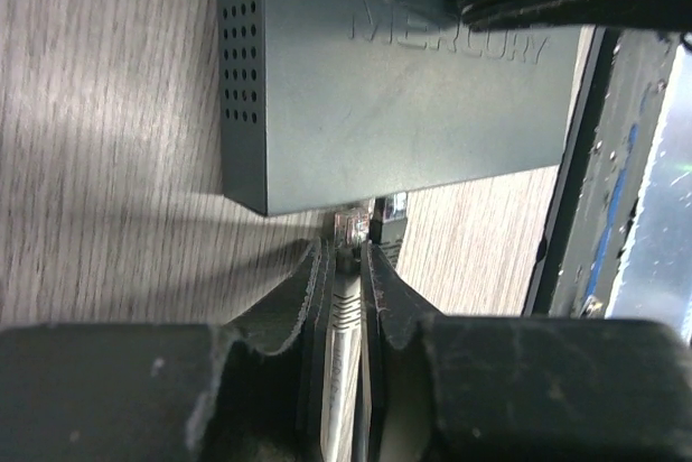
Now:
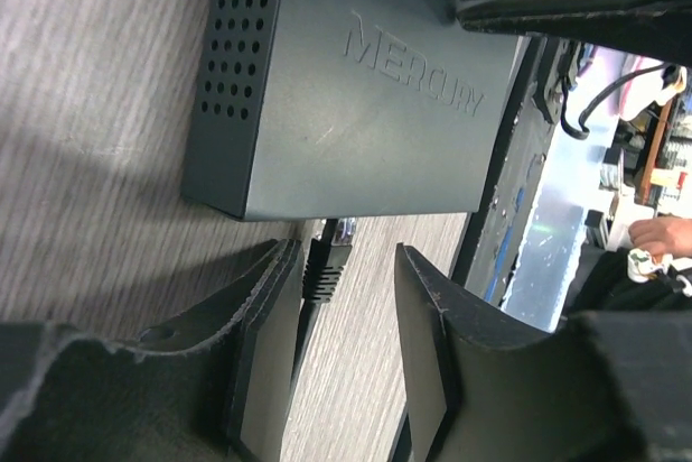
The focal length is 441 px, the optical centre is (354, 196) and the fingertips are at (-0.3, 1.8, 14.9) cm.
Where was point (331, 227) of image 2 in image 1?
[380, 206]
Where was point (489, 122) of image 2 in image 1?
[561, 65]
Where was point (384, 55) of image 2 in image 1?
[402, 26]
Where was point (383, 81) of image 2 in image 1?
[405, 53]
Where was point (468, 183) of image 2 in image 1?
[541, 135]
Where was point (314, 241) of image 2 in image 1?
[370, 220]
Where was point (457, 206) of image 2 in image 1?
[529, 162]
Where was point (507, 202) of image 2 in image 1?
[616, 143]
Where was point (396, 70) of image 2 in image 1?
[421, 37]
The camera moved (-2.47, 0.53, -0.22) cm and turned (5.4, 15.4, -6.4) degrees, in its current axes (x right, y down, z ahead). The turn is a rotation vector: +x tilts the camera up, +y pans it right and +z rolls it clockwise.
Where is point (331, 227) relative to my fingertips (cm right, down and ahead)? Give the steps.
Match in image 1: (380, 206)
Lens distortion: small
Corrected for the turn = (380, 206) rotated by (-5.4, -15.4, 6.4) degrees = (256, 245)
Parallax in x = 256 − 331 = -75 px
Pixels from centre = 256 − 354 = -98 px
Depth = (focal length × move right − pixels from centre × move ahead) / parallax = (441 × (-2.47) − (-98) × (-0.22)) / (-75) = (-1089.27 − 21.56) / (-75) = -1110.83 / (-75) = 14.8 cm
Right of the camera = (x − centre x) × depth / focal length = (331 − 354) × 14.8 / 441 = -0.8 cm
Down from the camera = (y − centre y) × depth / focal length = (227 − 196) × 14.8 / 441 = 1.0 cm
Offset = (right, down, depth) − fingertips = (-0.8, 1.0, 14.8) − (-0.3, 1.8, 14.9) = (-0.5, -0.8, -0.1) cm
Would the fingertips close on that exact spot? maybe
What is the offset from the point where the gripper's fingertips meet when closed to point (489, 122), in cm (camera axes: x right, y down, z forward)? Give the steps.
Match in image 1: (561, 65)
Lens distortion: small
Corrected for the turn = (561, 65) rotated by (-5.4, -15.4, 6.4) degrees = (437, 133)
Parallax in x = 437 − 489 = -52 px
Pixels from centre = 437 − 354 = 83 px
Depth = (focal length × move right − pixels from centre × move ahead) / parallax = (441 × (-2.47) − 83 × (-0.22)) / (-52) = (-1089.27 − (-18.26)) / (-52) = -1071.01 / (-52) = 20.6 cm
Right of the camera = (x − centre x) × depth / focal length = (489 − 354) × 20.6 / 441 = 6.3 cm
Down from the camera = (y − centre y) × depth / focal length = (122 − 196) × 20.6 / 441 = -3.5 cm
Offset = (right, down, depth) − fingertips = (6.3, -3.5, 20.6) − (-0.3, 1.8, 14.9) = (6.6, -5.3, 5.7) cm
Would the fingertips close on that exact spot? no
